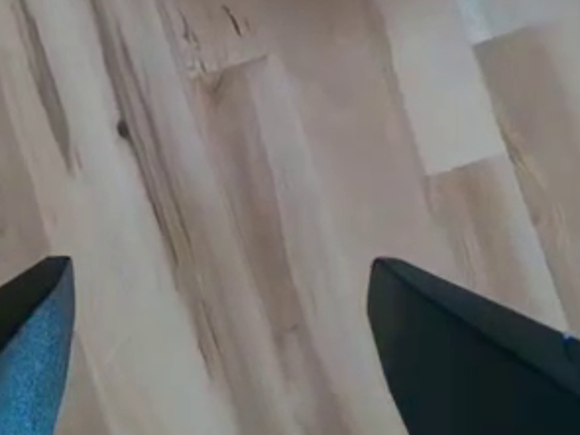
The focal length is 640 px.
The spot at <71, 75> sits 29.3 centimeters from the camera.
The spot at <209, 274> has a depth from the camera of 30.6 centimeters.
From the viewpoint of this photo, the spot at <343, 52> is 31.3 centimeters away.
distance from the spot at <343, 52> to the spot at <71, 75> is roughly 13.2 centimeters
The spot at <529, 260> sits 33.1 centimeters from the camera.
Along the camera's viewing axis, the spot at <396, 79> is 31.8 centimeters out.
